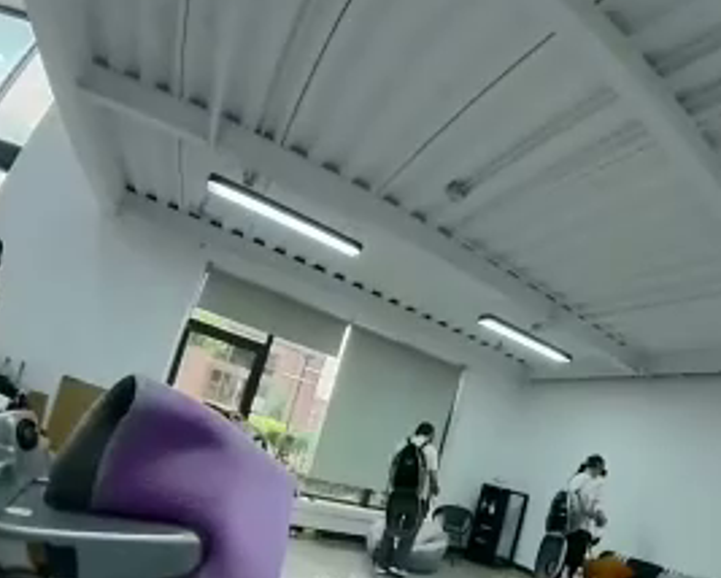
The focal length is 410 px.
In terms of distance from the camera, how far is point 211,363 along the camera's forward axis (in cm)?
456.4

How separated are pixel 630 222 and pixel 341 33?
1.962 m

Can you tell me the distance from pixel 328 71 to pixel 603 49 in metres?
1.390

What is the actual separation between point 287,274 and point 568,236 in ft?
10.074

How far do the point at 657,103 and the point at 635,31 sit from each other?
0.306 metres

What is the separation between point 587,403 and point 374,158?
3813 millimetres

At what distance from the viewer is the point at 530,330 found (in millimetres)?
4232

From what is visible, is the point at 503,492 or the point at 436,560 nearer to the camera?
the point at 436,560

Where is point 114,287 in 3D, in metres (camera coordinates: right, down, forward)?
(-2.625, -0.102, 4.301)

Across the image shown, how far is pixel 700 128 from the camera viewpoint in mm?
1487

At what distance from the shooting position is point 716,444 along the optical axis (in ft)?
9.040

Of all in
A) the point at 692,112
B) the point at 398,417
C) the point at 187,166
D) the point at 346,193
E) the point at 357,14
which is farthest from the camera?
the point at 398,417

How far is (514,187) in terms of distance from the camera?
2.457 m

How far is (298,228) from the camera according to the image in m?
3.129

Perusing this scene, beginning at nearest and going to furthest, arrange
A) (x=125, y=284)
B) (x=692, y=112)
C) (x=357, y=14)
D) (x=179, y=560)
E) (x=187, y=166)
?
(x=179, y=560), (x=692, y=112), (x=357, y=14), (x=187, y=166), (x=125, y=284)

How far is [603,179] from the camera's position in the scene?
207.4 cm

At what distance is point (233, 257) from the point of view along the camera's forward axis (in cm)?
479.1

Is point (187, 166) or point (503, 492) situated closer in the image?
point (187, 166)

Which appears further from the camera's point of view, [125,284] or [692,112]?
[125,284]

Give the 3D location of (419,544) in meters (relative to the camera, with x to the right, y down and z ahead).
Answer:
(0.528, 2.625, 3.663)

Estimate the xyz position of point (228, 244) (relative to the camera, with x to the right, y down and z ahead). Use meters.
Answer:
(-1.439, -0.504, 4.607)

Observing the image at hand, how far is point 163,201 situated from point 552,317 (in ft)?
13.455

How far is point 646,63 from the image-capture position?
1.388 m
